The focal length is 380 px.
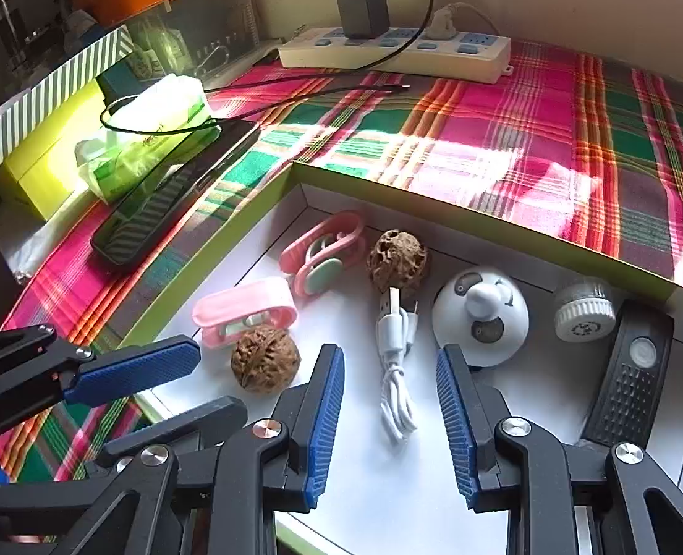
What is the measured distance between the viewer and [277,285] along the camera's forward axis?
0.173 meters

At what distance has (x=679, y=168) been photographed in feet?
0.612

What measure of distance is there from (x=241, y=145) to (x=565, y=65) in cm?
32.6

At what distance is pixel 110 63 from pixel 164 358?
377 millimetres

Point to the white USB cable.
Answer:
(397, 370)

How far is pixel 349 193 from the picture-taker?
7.65 inches

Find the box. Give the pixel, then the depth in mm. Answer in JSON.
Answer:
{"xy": [512, 232], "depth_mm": 147}

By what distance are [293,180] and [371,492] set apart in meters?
0.163

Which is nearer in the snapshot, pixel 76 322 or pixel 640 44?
pixel 76 322

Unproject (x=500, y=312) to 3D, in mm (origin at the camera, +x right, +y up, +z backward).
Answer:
(61, -14, -136)

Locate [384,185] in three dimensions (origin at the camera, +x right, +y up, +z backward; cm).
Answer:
(2.0, 4.3, -17.5)

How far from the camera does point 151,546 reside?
0.048m

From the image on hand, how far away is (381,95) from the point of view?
0.995ft

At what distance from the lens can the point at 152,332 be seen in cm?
16.3

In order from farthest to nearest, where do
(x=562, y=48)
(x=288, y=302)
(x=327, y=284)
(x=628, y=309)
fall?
1. (x=562, y=48)
2. (x=327, y=284)
3. (x=288, y=302)
4. (x=628, y=309)

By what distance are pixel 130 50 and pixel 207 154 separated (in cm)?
21.7

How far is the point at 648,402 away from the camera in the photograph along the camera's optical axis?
0.098m

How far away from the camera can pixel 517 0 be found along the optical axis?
30.6 cm

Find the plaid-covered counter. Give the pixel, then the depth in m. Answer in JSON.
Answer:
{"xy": [605, 135], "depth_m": 0.221}

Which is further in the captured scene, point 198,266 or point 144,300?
point 144,300
